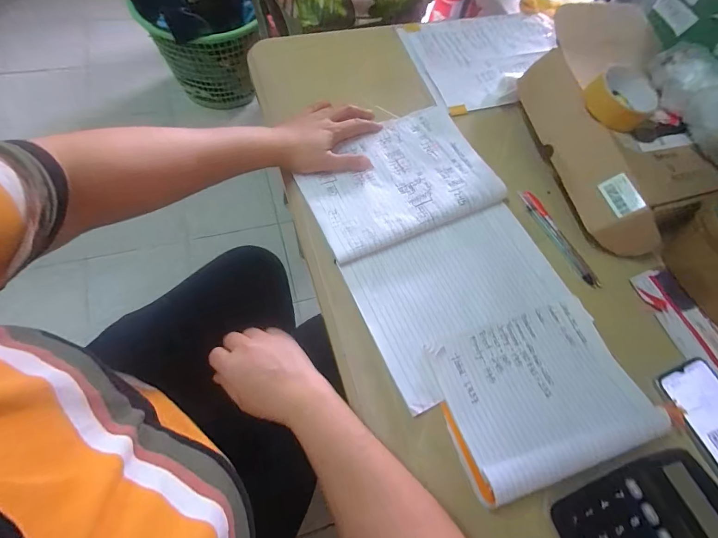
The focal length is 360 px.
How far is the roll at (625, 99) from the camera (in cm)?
46.5
